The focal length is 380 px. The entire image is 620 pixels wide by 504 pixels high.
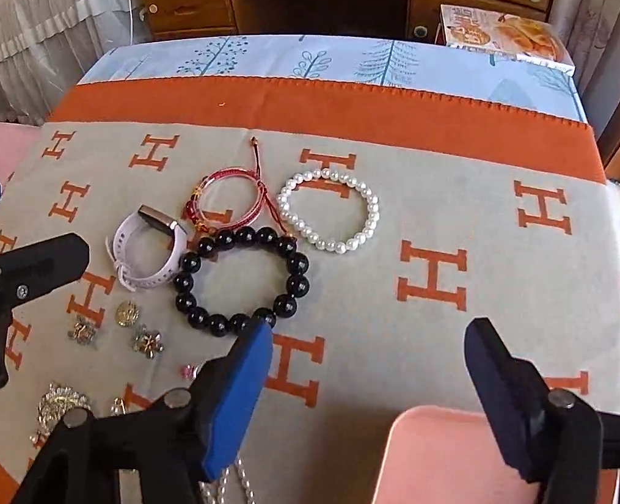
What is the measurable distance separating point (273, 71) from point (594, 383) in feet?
1.322

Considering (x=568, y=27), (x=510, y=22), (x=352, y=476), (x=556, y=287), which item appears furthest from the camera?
(x=568, y=27)

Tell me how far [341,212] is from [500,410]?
20.6 cm

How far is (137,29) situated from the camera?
1.013 m

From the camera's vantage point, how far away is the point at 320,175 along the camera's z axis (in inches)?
11.09

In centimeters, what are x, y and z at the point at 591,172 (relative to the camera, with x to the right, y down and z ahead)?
(24.1, -6.6, 25.1)

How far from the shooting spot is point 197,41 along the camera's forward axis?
43.1 cm

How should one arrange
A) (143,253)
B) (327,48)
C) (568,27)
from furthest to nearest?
(568,27)
(327,48)
(143,253)

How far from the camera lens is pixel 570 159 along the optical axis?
10.25 inches

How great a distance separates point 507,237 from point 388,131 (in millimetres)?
133

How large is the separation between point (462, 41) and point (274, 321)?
0.555 meters

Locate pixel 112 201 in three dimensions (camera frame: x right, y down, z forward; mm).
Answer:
(-184, -43, 309)

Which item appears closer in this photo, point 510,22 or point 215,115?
point 215,115

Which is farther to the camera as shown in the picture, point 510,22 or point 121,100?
point 510,22

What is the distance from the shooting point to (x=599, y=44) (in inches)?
22.05

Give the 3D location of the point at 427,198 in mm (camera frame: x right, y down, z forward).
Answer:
(86, -39, 263)

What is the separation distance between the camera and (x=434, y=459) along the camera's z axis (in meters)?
0.179

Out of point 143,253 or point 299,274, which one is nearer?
point 299,274

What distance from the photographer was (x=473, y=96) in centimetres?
31.1

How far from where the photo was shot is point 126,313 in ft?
0.822

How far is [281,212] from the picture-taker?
0.271m

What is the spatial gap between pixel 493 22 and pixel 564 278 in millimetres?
581

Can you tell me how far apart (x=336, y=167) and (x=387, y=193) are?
1.88 inches
